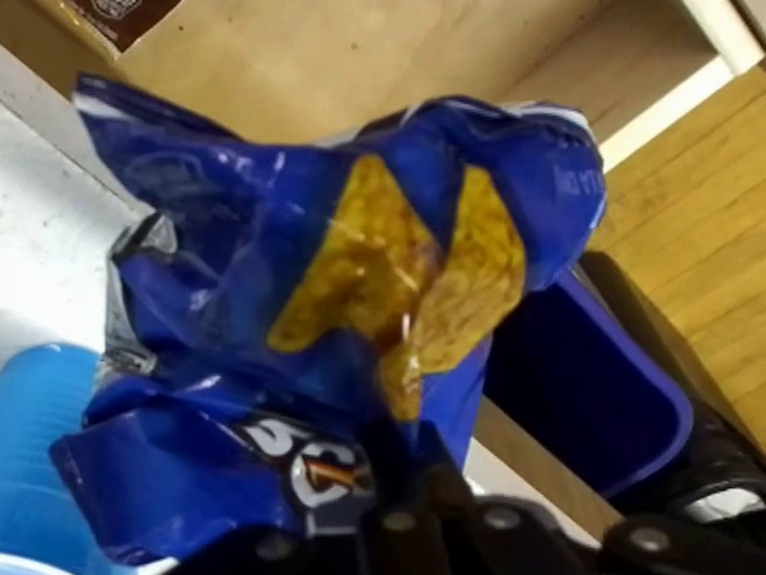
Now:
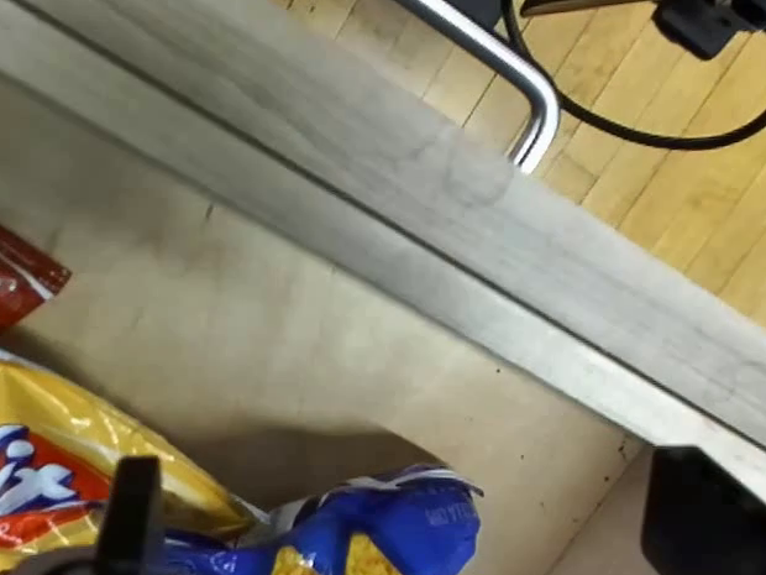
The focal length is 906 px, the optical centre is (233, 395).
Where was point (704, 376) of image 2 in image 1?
out of view
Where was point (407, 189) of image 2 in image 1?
out of view
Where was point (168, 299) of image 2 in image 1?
out of view
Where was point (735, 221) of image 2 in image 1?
out of view
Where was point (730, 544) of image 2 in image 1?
on the gripper
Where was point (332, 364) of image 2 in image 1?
out of view
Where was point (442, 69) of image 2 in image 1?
out of view
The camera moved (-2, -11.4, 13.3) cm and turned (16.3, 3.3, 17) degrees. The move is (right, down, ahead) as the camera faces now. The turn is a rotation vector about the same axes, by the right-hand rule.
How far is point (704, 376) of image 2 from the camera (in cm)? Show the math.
In image 1: out of view, so can't triangulate
Depth ≈ 18.8 cm
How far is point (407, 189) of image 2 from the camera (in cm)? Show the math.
In image 1: out of view, so can't triangulate
Depth ≈ 16.3 cm
